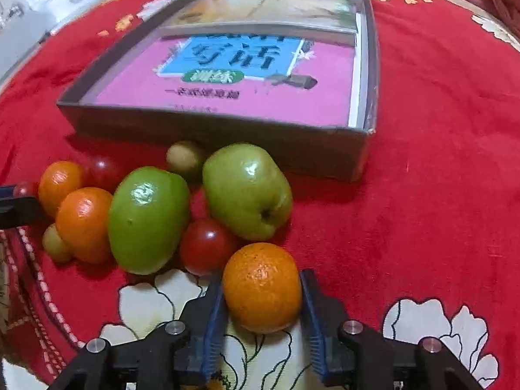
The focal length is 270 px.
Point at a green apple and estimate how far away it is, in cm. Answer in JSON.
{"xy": [247, 191], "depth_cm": 11.2}
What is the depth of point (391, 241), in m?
0.117
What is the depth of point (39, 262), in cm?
13.2
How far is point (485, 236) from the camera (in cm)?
10.9
